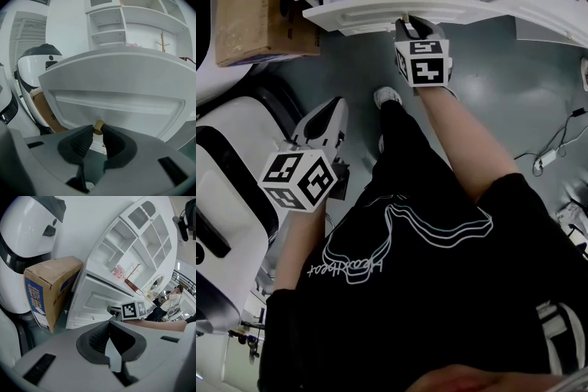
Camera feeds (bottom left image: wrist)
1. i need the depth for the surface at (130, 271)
89.2 centimeters, roughly.
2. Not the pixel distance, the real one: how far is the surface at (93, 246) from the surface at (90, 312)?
Around 73.4 centimeters, point to point.
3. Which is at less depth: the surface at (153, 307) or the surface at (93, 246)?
That would be the surface at (93, 246).
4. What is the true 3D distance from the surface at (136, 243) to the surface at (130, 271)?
Around 48.2 centimeters, point to point.
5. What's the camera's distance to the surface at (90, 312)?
Its depth is about 44.0 centimeters.
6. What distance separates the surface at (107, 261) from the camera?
Looks like 74.8 centimeters.
